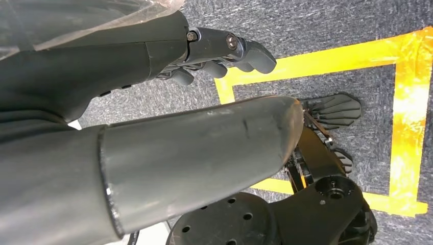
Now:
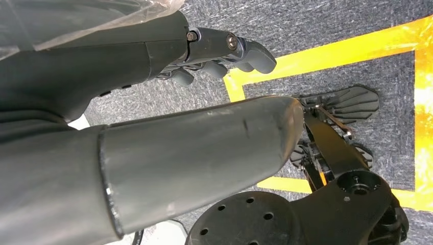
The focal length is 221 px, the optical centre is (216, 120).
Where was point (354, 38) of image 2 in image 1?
[341, 48]
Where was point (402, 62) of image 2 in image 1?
[383, 74]
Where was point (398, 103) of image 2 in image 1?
[378, 112]
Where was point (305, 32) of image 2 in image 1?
[295, 38]
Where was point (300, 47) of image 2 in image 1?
[290, 52]
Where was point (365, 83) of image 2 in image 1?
[349, 92]
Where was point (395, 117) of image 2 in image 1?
[375, 125]
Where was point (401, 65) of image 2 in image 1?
[383, 76]
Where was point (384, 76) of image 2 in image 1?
[367, 86]
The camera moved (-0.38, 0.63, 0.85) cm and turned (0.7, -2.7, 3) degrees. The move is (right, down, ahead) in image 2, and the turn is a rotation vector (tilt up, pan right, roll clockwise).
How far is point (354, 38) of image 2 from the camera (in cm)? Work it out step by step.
Same point in image 1: (341, 48)
Lens distortion: small
With the camera's turn undone = (341, 48) rotated by (-0.7, 2.7, -3) degrees = (351, 42)
Shift in y = 42 - 38 = 4 px, too small to triangulate
Depth ~ 52.6 cm
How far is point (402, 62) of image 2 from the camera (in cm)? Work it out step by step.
Same point in image 1: (383, 74)
Lens distortion: small
With the camera's turn undone = (383, 74) rotated by (-0.7, 2.7, -3) degrees = (397, 66)
Shift in x = 397 - 402 = -5 px, too small to triangulate
Depth ~ 50.6 cm
